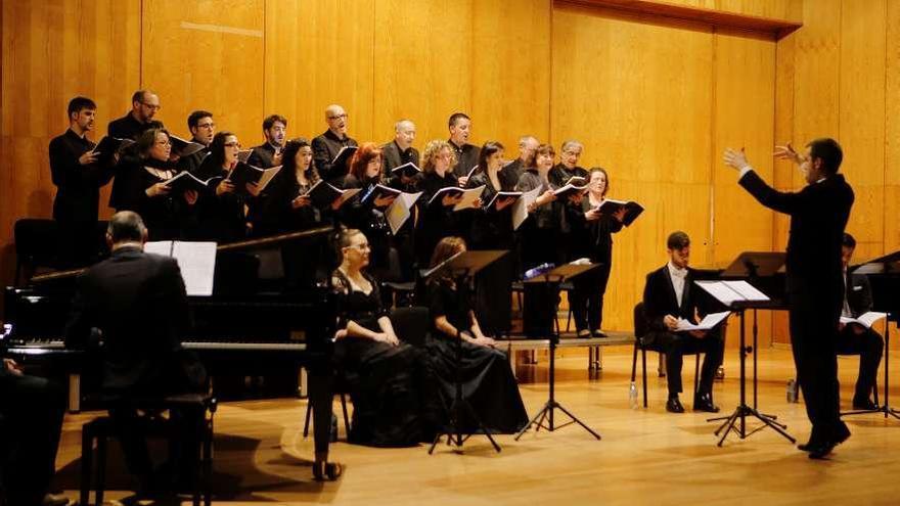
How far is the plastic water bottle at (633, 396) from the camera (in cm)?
764.5
